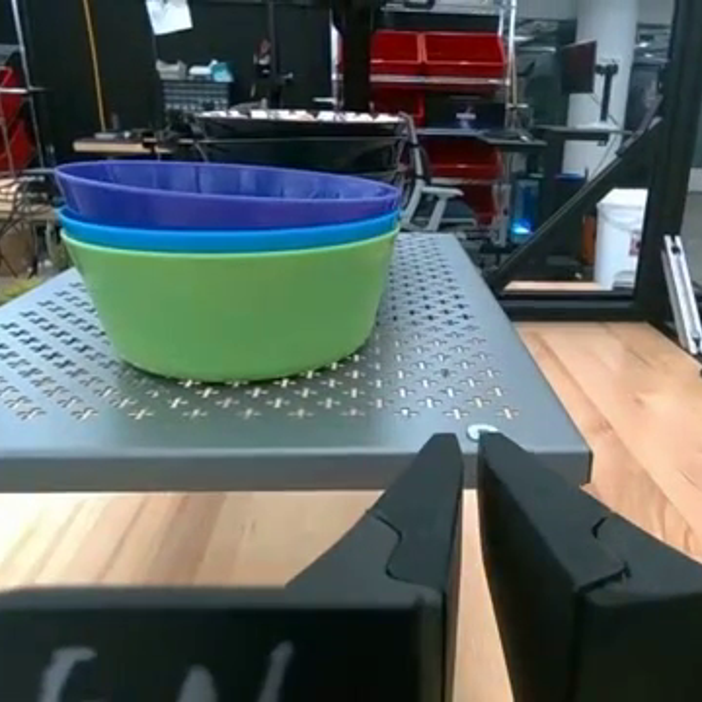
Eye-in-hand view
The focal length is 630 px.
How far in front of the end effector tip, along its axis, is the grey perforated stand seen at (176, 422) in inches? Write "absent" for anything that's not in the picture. 2.8
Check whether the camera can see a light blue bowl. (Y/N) Y
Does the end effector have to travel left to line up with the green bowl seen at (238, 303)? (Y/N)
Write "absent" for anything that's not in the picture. Y
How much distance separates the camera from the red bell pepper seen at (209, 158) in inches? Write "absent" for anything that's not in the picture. absent
